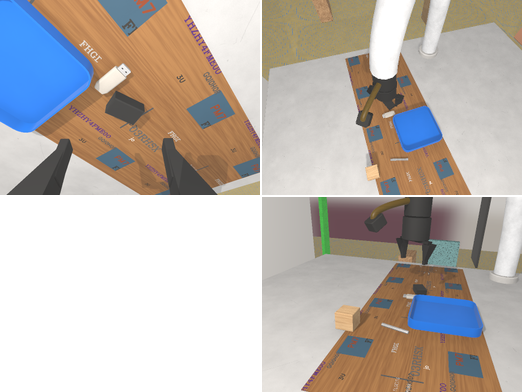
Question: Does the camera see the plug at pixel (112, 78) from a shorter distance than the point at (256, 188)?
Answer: yep

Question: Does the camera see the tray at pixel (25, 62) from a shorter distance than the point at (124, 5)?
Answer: nope

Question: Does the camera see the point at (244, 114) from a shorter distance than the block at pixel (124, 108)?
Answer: nope

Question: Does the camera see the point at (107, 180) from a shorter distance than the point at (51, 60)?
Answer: nope

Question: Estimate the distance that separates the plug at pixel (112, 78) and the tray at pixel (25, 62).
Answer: roughly 10.0 cm

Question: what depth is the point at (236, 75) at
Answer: roughly 20.3 cm

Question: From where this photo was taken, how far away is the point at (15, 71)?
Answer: roughly 19.2 cm

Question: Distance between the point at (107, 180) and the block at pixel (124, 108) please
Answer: roughly 21.5 cm

